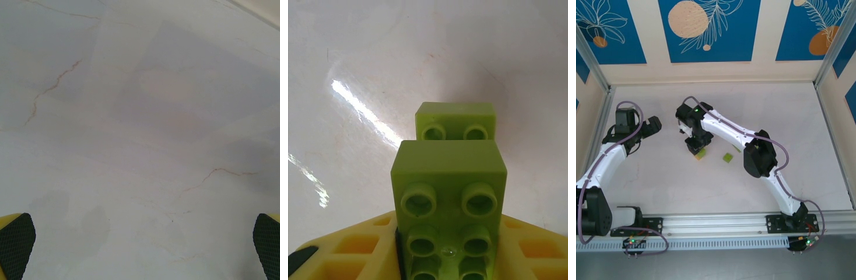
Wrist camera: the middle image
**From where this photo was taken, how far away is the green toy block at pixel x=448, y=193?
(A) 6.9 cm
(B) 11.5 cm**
(A)

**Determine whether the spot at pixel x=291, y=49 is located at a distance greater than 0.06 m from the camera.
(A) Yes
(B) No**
(A)

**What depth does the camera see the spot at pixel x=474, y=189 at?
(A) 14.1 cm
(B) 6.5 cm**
(B)

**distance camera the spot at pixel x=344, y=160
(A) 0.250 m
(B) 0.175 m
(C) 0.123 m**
(B)

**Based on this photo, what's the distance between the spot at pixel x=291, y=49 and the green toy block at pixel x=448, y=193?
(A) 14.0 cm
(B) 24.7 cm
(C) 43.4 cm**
(A)

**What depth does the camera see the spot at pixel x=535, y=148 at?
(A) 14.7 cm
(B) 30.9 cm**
(A)

